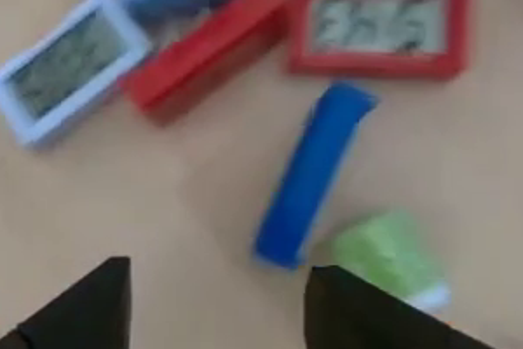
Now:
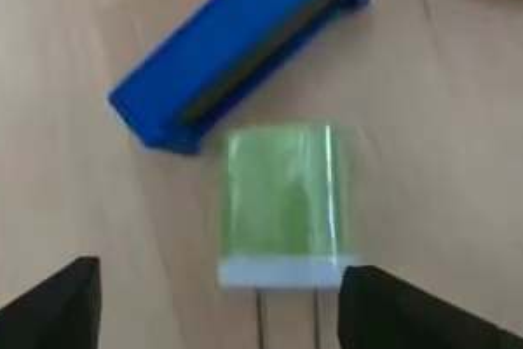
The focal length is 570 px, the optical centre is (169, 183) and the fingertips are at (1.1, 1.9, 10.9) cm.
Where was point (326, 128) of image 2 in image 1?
[389, 218]
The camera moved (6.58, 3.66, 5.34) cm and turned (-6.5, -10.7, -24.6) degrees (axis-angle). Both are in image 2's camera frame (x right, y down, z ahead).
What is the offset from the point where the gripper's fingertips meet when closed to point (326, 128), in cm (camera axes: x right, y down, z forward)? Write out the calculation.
Same point in image 1: (389, 218)
Lens distortion: small
Corrected for the turn = (389, 218) rotated by (6.5, 10.7, 24.6) degrees = (491, 275)
Shift in x = 491 − 326 = 165 px
Pixels from centre = 491 − 169 = 322 px
Depth = (focal length × move right − pixels from centre × move ahead) ÷ shift = (570 × 6.58 − 322 × 5.34) ÷ 165 = (3750.6 − 1719.48) ÷ 165 = 2031.12 ÷ 165 = 12.3 cm
Right of the camera = (x − centre x) × depth ÷ focal length = (326 − 169) × 12.3 ÷ 570 = 3.4 cm
Down from the camera = (y − centre y) × depth ÷ focal length = (128 − 183) × 12.3 ÷ 570 = -1.2 cm
From the fingertips = (right, down, depth) − fingertips = (3.4, -1.2, 12.3) − (1.1, 1.9, 10.9) = (2.3, -3.1, 1.4) cm
Is that point where the fingertips would close? no
